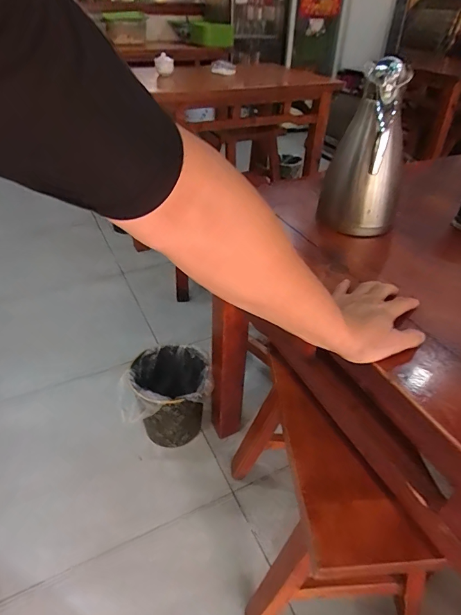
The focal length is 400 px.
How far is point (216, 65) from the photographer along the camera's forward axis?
6.845ft

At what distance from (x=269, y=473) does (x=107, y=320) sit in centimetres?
100.3

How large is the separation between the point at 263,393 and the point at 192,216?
1.13m

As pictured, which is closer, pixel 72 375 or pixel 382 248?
pixel 382 248

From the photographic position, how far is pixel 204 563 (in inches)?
37.83

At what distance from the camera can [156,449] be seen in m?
1.19

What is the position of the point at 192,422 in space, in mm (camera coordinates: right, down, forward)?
(-110, 333, 1153)

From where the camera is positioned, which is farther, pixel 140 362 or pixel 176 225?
pixel 140 362

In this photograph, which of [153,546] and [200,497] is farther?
[200,497]

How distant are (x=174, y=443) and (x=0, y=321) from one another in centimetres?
111.5

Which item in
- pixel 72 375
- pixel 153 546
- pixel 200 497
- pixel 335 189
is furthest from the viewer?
pixel 72 375

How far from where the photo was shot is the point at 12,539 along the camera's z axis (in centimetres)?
99.4

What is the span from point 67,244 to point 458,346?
82.40 inches

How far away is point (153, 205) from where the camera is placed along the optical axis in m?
0.29

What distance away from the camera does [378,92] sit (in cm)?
63.7

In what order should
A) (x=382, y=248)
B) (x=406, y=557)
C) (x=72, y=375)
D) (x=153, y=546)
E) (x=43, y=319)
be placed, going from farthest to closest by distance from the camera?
(x=43, y=319)
(x=72, y=375)
(x=153, y=546)
(x=382, y=248)
(x=406, y=557)

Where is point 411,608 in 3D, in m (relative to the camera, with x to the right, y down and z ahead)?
(0.346, 0.576, 0.764)

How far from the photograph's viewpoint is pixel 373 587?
780mm

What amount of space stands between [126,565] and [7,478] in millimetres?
440

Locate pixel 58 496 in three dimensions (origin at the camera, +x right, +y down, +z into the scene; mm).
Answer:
(-467, 514, 1086)

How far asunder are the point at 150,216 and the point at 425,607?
1.09 metres

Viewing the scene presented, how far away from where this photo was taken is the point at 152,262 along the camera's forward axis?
1956 mm

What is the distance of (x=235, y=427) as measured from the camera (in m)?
1.21
